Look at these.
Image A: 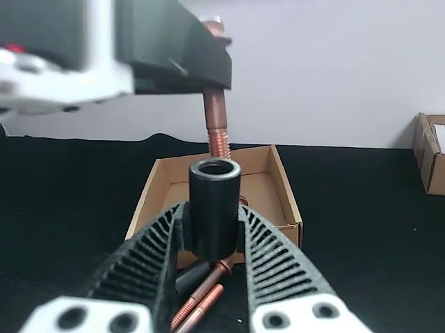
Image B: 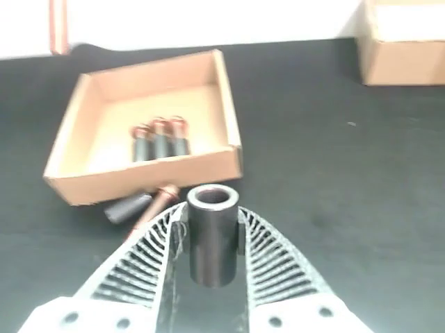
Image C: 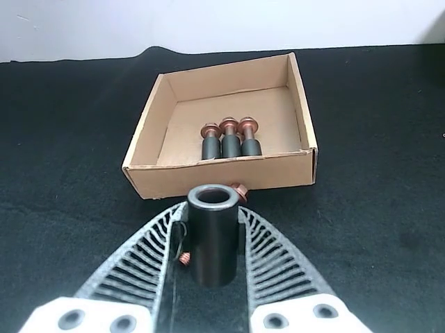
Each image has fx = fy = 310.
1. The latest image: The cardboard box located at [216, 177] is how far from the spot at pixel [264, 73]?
15.9 centimeters.
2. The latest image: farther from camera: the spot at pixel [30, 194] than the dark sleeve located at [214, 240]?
Yes.
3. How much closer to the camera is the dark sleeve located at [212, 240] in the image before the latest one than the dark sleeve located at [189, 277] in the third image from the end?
14.0 centimeters.
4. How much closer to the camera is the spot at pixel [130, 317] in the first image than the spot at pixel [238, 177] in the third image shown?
17.5 centimeters.
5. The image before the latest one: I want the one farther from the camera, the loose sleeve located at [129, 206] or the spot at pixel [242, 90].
The spot at pixel [242, 90].
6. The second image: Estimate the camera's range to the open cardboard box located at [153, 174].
25.5 centimeters.
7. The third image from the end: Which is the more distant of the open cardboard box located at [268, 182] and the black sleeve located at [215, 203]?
The open cardboard box.
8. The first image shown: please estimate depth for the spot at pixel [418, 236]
28.7 centimeters.
